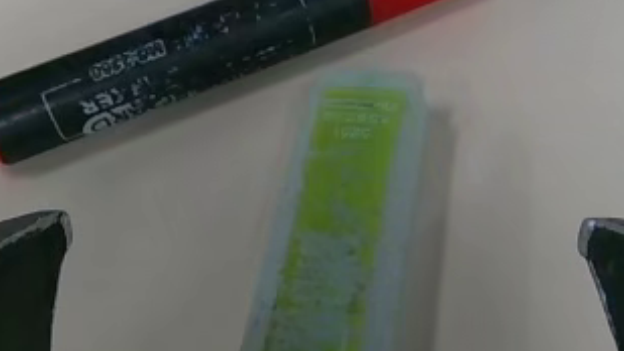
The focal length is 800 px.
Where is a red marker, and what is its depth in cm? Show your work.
Position in the image: (41, 109)
Endpoints: (209, 2), (238, 78)
Size in pixels = √((238 - 209)² + (78 - 2)²) = 81 px
True size ≈ 1.9 cm
Depth = focal length · true size / size in pixels = 800 · 1.9 / 81 = 18.8 cm
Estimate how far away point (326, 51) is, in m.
0.19
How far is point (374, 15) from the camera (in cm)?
18.8
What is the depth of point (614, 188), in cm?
15.8
